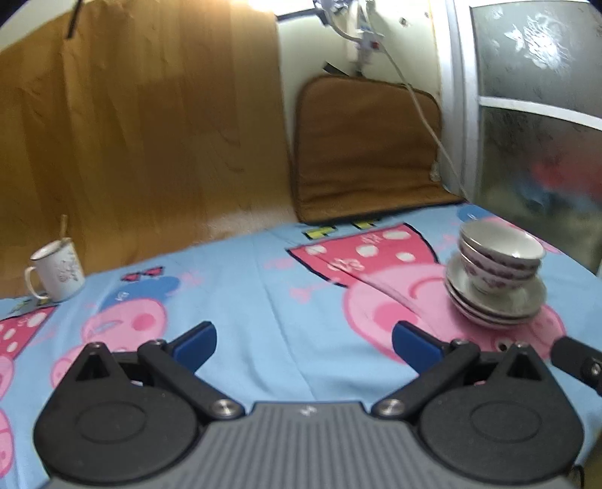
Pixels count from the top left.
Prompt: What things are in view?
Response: A mug, stacked bowls and plates, a cartoon-pig cloth, a brown padded item, a cable and a black gripper.

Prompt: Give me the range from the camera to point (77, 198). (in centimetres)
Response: ~38.7 centimeters.

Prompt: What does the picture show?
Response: A black gripper faces a surface covered in blue cartoon-pig fabric, with a white mug on the left and stacked bowls and plates on the right.

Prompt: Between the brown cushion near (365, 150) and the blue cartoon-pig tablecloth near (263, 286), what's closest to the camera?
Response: The blue cartoon-pig tablecloth.

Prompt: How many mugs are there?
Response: One mug.

